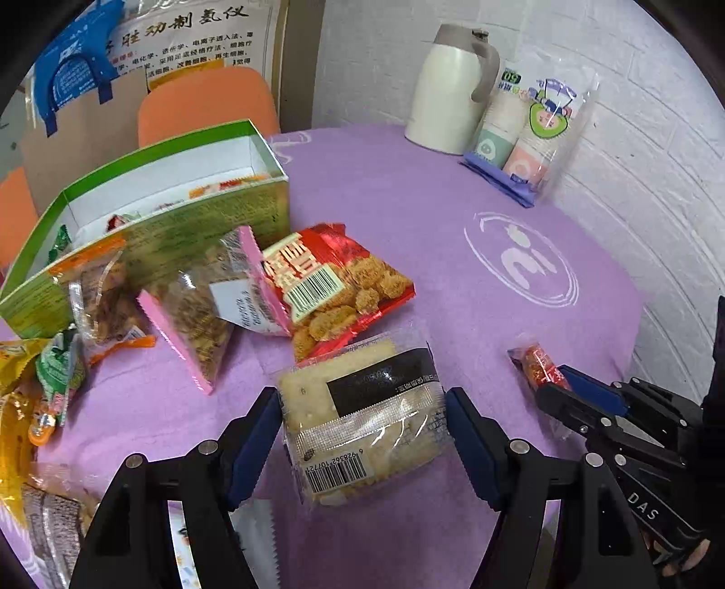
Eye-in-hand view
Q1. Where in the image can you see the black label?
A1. <385, 382>

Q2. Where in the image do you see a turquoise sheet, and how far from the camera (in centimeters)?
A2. Not in view.

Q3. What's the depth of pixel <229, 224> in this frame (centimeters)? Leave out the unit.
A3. 15.9

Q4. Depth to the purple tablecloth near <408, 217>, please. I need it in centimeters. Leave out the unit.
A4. 26.5

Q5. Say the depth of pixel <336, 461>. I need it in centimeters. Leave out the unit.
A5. 9.5

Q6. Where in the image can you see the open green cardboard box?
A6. <150, 217>

